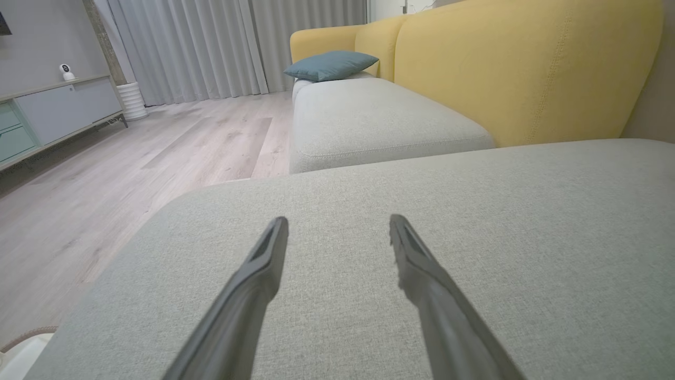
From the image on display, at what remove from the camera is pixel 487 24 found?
73.0 cm

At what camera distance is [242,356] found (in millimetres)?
61

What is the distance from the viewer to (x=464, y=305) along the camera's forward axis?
65mm

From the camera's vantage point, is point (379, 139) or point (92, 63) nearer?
point (379, 139)

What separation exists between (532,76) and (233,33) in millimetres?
3511

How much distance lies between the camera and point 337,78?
1597mm

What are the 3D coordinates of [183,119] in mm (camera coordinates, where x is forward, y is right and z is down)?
(2580, -1568, -839)

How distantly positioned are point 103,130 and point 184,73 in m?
1.28

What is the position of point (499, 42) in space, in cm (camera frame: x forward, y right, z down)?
(67.8, 43.9, -43.2)

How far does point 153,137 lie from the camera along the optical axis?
2.09m

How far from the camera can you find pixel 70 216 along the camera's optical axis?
112.8 cm

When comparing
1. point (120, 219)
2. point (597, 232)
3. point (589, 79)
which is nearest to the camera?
point (597, 232)

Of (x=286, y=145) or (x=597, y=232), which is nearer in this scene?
(x=597, y=232)

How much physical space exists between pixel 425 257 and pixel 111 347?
0.29 meters

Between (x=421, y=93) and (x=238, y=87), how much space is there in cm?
296.8

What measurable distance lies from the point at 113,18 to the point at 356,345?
436.2 cm

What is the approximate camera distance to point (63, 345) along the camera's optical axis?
23.1 cm

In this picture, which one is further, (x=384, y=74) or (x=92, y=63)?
(x=92, y=63)

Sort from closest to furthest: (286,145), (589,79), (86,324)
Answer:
(86,324) < (589,79) < (286,145)

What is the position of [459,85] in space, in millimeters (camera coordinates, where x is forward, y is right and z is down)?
(879, 419, -402)

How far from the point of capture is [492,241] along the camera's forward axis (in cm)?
27.4

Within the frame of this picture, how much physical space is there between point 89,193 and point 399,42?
1.85 meters

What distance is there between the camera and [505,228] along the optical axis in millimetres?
287
